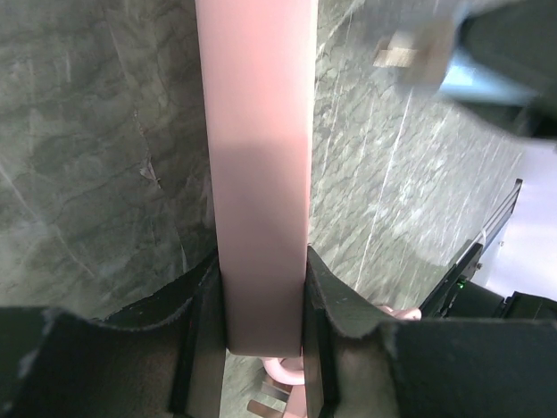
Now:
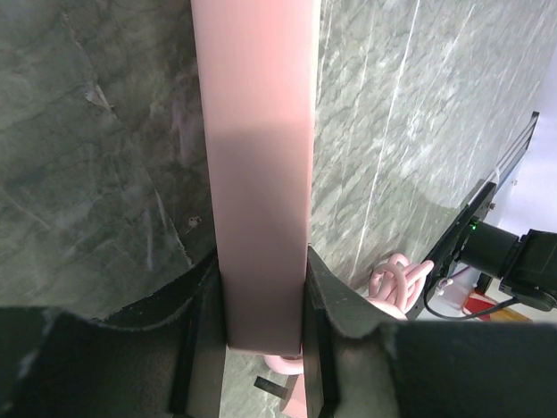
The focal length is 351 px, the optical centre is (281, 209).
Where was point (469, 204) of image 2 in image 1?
[456, 263]
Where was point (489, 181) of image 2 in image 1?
[476, 242]
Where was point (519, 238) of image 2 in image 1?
[504, 299]
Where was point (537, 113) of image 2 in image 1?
[521, 180]
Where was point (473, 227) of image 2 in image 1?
[461, 286]
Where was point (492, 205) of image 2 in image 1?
[479, 265]
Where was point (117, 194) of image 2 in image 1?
[151, 249]
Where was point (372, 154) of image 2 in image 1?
[367, 218]
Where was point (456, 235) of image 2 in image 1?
[444, 292]
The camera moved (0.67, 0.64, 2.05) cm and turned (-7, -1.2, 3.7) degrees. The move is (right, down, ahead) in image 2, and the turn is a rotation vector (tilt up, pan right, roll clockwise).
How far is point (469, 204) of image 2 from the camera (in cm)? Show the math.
Match in image 1: (456, 263)
Lens distortion: small
With the camera's turn undone = (456, 263) rotated by (7, 1.2, -3.7) degrees = (465, 208)
Disparity in x = 465 - 469 = -4 px, too small to triangulate
Depth ≈ 47.6 cm
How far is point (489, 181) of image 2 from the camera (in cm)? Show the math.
Match in image 1: (476, 242)
Lens distortion: small
With the camera's turn undone = (476, 242) rotated by (7, 1.2, -3.7) degrees = (486, 186)
Disparity in y = 186 - 181 = 5 px, too small to triangulate
Depth ≈ 51.5 cm
